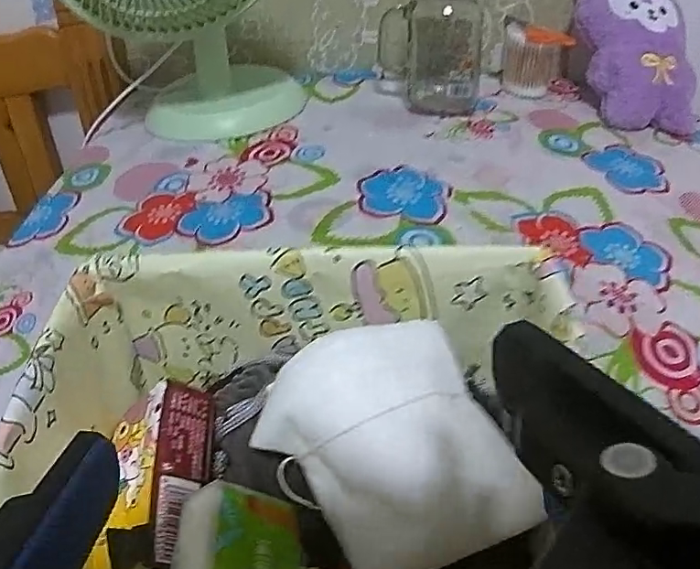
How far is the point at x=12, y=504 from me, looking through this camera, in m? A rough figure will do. 0.08
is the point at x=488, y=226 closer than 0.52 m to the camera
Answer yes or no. yes
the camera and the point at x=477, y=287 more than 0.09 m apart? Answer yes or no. yes
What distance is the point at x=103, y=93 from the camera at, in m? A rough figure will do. 0.62
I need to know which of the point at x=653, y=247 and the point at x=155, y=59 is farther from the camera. point at x=155, y=59
